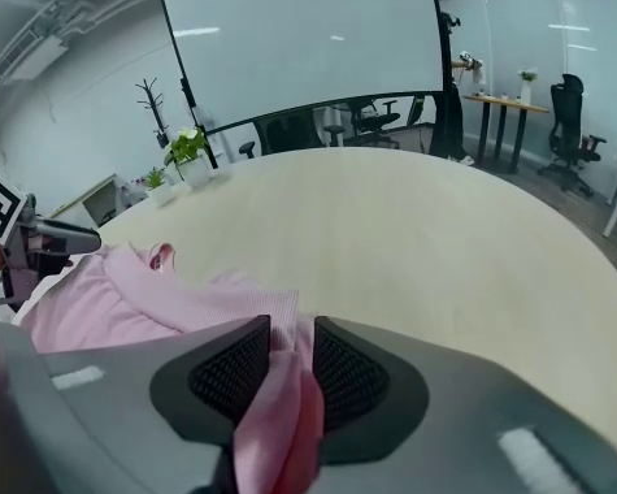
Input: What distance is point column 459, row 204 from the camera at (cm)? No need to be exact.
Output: Around 21 cm.
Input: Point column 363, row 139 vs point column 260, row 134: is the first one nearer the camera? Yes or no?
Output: no
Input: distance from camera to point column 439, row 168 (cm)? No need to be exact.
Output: Depth: 28 cm.
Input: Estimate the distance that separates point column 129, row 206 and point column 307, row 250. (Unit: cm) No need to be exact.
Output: ~353 cm
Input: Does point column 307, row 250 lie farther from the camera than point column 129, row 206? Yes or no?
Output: no
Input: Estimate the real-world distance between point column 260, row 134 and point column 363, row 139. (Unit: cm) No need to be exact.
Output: roughly 184 cm
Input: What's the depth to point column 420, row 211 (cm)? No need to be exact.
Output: 21 cm or so.
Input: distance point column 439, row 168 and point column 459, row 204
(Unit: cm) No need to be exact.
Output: ~12 cm
